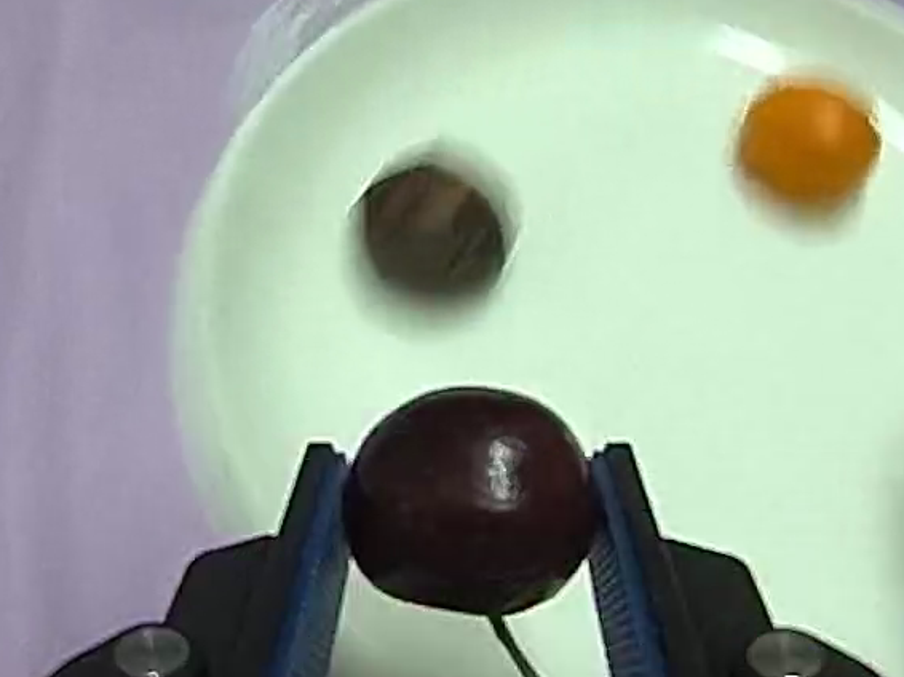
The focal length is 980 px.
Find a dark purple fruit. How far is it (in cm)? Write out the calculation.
Position in the image: (467, 492)
Edge pixels: (345, 502), (593, 502)
Size in pixels = 593 - 345 = 248 px
True size: about 2.9 cm
Distance = focal length * true size / size in pixels = 980 * 2.9 / 248 = 11.5 cm
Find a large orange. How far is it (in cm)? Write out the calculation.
Position in the image: (804, 139)
Edge pixels: (777, 197), (839, 86)
Size in pixels = sqrt((839 - 777)^2 + (197 - 86)^2) = 127 px
True size: about 3.6 cm
Distance = focal length * true size / size in pixels = 980 * 3.6 / 127 = 27.8 cm
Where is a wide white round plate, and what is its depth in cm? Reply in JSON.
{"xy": [840, 399], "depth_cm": 24.0}
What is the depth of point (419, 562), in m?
0.11
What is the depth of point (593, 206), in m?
0.27
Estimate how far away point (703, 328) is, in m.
0.25
